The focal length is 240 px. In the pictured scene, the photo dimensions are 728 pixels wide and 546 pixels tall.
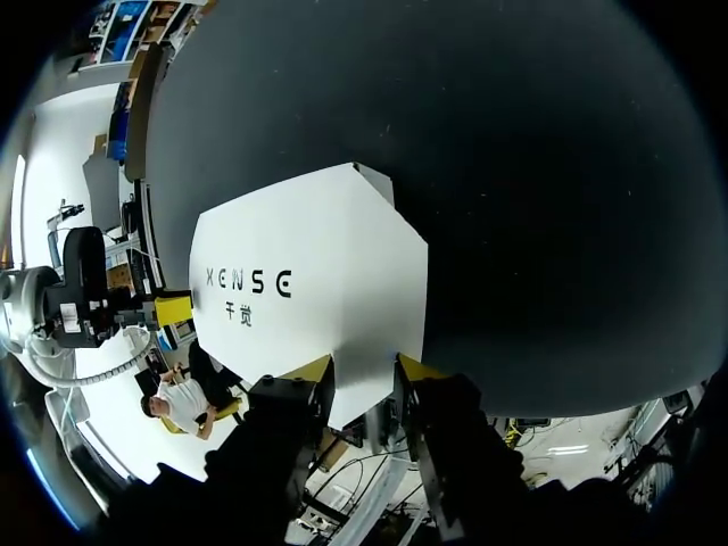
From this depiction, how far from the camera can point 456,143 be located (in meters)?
0.115

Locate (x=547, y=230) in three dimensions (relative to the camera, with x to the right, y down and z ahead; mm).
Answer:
(99, -24, 103)

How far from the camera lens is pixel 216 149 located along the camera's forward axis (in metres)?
0.225

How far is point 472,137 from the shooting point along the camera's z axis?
11.0cm

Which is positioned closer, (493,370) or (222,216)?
(493,370)

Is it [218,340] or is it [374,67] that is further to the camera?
[218,340]

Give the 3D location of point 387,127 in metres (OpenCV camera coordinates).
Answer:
(0.013, -0.092, 0.131)

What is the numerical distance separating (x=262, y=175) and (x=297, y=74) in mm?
101

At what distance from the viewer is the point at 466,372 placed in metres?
0.149

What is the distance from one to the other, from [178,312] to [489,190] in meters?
0.263

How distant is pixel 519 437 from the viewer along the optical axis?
0.876m

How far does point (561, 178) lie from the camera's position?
0.297 feet

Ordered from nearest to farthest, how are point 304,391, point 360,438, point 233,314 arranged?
point 304,391 → point 233,314 → point 360,438

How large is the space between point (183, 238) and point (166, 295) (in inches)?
8.15

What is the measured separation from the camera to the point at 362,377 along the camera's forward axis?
0.387 feet

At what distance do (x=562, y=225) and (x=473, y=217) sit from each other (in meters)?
0.054

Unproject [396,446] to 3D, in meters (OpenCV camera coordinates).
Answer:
(0.129, 0.753, 0.843)

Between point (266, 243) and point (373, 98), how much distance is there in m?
0.120

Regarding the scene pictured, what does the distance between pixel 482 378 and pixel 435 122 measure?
170mm

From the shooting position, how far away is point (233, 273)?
0.163 meters

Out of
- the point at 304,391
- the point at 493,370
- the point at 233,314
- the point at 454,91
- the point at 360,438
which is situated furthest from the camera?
the point at 360,438

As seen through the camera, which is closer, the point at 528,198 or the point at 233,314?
the point at 528,198

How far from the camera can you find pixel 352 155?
149mm
